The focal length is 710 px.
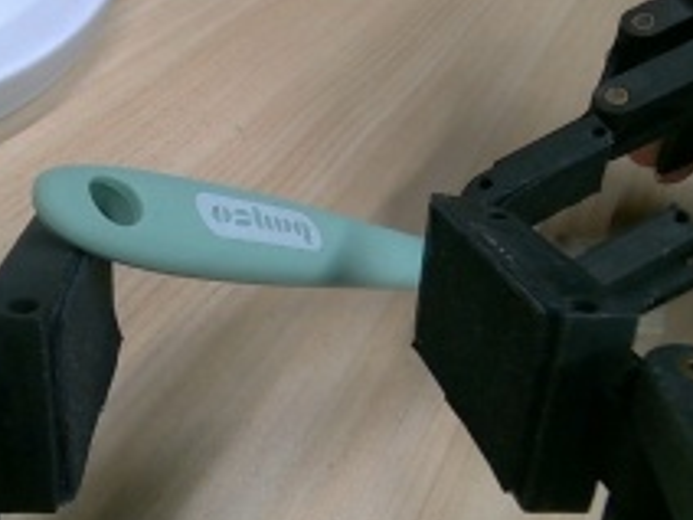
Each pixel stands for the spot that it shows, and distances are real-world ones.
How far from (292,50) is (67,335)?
0.511 feet

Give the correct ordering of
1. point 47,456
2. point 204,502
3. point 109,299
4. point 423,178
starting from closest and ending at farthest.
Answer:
point 47,456 < point 109,299 < point 204,502 < point 423,178

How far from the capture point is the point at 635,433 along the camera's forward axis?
0.254ft

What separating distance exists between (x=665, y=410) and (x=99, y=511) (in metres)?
0.086

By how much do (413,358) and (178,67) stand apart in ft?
0.310

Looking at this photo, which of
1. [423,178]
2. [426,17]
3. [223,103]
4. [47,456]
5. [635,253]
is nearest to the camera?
[47,456]

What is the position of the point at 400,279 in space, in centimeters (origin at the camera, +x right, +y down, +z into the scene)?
(0.9, 0.4, 13.3)

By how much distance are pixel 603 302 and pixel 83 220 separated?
0.194 ft

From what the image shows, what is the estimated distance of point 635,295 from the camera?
0.535ft

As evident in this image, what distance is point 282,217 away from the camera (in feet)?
0.336

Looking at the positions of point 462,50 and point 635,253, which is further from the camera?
point 462,50

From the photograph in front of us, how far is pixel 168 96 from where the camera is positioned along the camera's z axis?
0.173 meters

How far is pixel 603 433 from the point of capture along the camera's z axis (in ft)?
0.273

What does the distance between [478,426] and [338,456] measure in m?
0.058

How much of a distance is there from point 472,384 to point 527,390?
0.013 m

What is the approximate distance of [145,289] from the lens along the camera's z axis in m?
0.140

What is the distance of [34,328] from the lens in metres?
0.068

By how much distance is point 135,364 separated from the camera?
0.130 meters

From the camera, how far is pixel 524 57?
0.290 metres

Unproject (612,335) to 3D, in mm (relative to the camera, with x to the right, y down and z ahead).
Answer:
(27, 8, 80)

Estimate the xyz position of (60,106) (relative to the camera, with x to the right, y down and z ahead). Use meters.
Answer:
(-0.065, -0.035, 0.152)

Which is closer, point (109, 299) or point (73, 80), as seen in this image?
point (109, 299)

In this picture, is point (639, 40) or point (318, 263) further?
point (639, 40)
